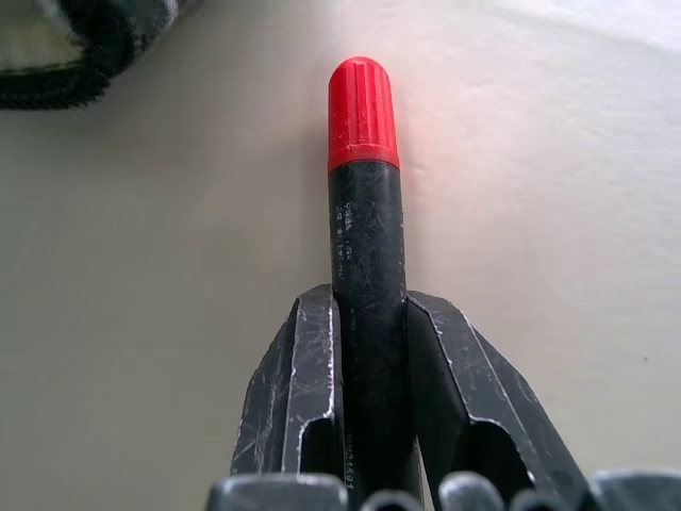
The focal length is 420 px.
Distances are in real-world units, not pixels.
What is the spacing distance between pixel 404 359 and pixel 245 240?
0.177 ft

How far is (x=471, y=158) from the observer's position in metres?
0.12

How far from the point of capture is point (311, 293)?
0.300 ft

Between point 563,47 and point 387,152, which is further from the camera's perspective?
point 563,47

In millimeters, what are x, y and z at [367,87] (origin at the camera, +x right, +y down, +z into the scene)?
(8, -42, 104)

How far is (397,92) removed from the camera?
12.5 cm

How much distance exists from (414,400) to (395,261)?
29mm

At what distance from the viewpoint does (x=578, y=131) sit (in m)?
0.12

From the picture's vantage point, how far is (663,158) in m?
0.12

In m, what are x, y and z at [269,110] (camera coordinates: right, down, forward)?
(-0.019, -0.043, 0.124)

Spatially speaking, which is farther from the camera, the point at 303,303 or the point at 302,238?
the point at 302,238

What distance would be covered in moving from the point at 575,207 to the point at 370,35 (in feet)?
0.26

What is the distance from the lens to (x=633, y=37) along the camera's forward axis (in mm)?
130

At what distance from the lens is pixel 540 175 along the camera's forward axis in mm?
116

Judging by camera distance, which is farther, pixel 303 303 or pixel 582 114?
pixel 582 114

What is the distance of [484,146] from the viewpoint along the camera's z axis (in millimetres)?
119

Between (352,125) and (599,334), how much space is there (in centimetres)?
8.0

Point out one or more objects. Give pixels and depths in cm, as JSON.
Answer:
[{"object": "slim dark-bodied red marker", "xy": [362, 213], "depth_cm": 9.4}]
